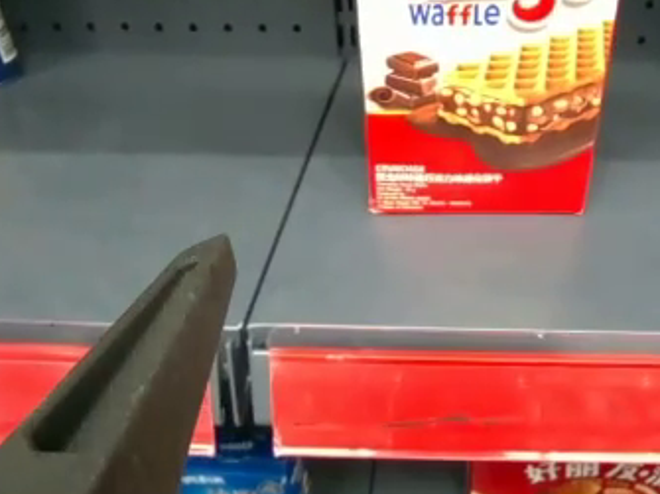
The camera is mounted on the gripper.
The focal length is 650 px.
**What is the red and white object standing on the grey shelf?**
It is a box of chocolate waffle snacks.

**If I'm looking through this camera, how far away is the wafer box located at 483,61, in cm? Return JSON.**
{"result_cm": 26.9}

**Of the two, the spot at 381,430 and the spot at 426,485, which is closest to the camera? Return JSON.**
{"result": "spot at 381,430"}

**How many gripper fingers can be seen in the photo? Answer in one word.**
One

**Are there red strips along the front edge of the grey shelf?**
Yes, there are red strips along the shelf's front edge.

